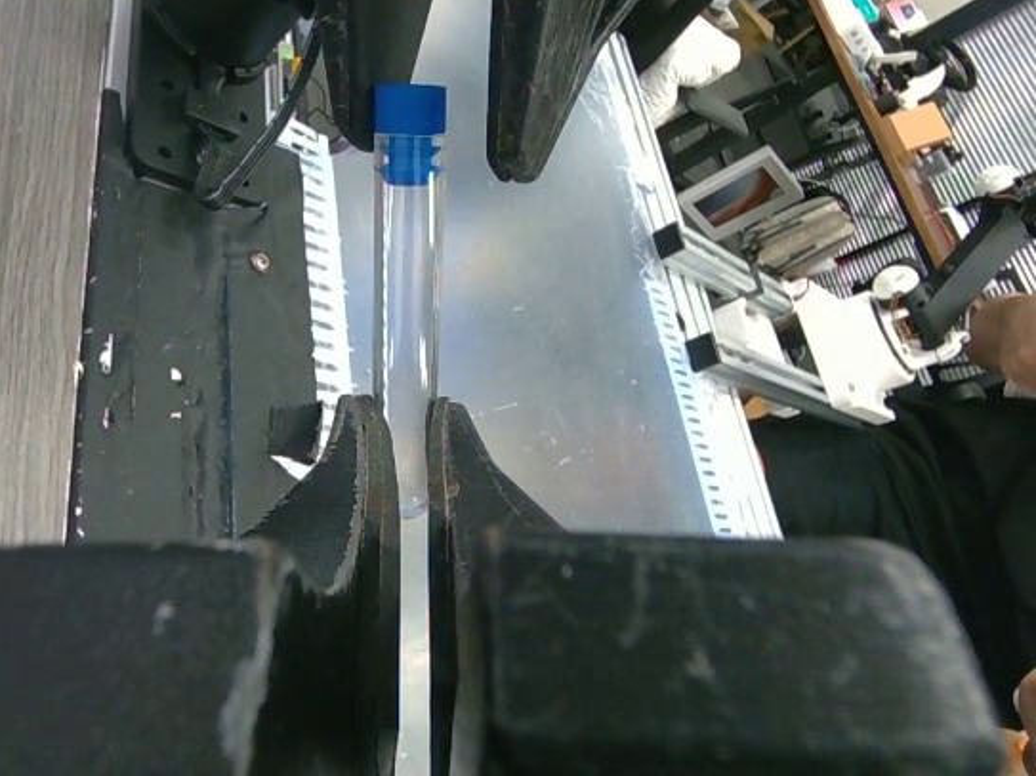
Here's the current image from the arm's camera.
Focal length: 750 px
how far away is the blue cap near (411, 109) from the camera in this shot The camera's distance to the blue cap near (411, 109) comes out to 5.0 inches.
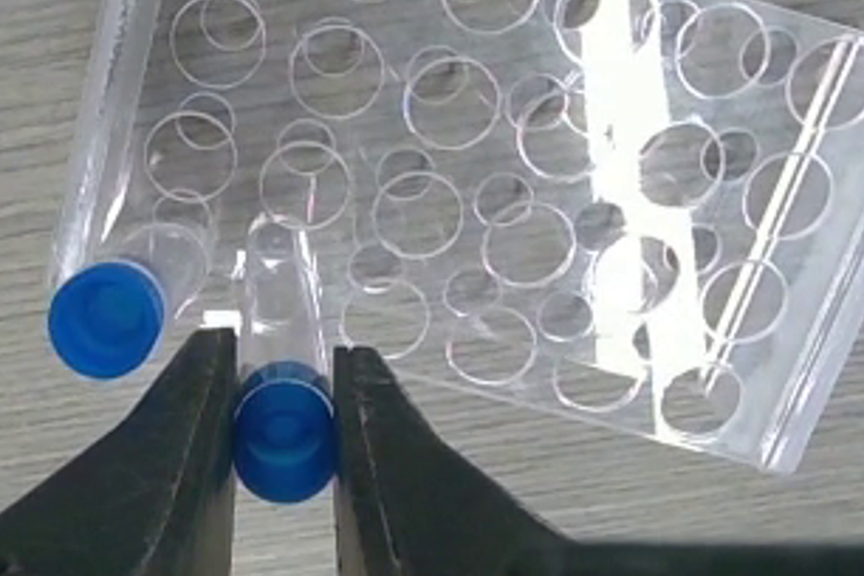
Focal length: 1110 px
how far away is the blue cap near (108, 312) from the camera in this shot The camera's distance to the blue cap near (108, 312) comes out to 5.1 inches.
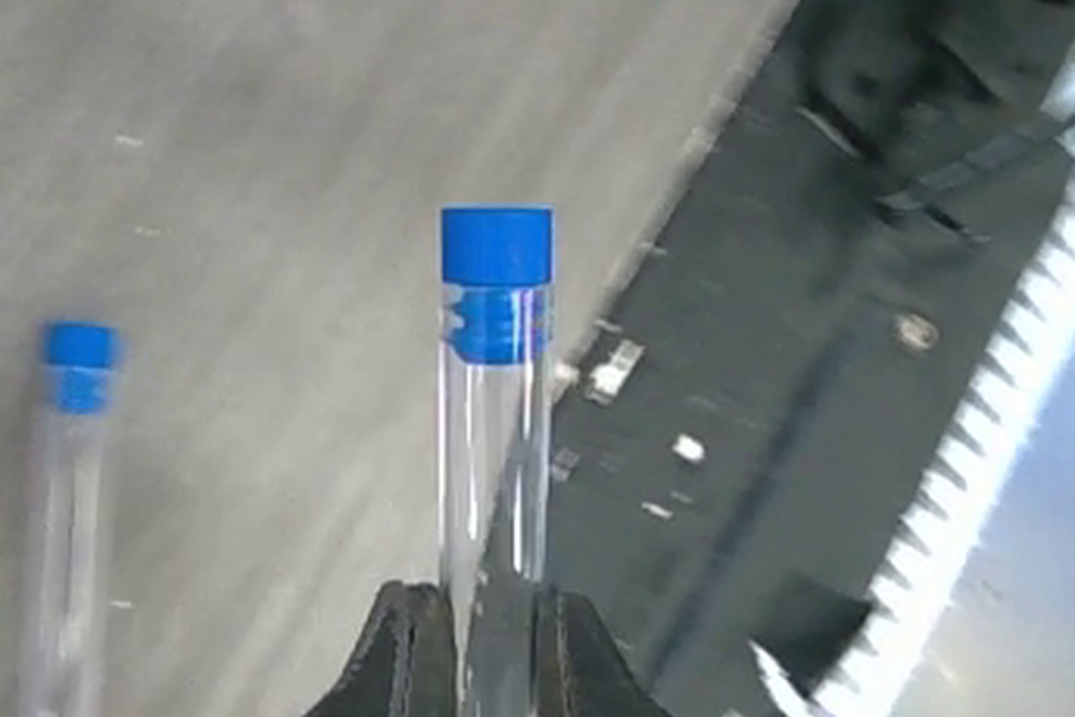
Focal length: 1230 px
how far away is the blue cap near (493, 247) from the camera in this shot The camera's distance to the blue cap near (493, 247) comes out to 5.2 inches.
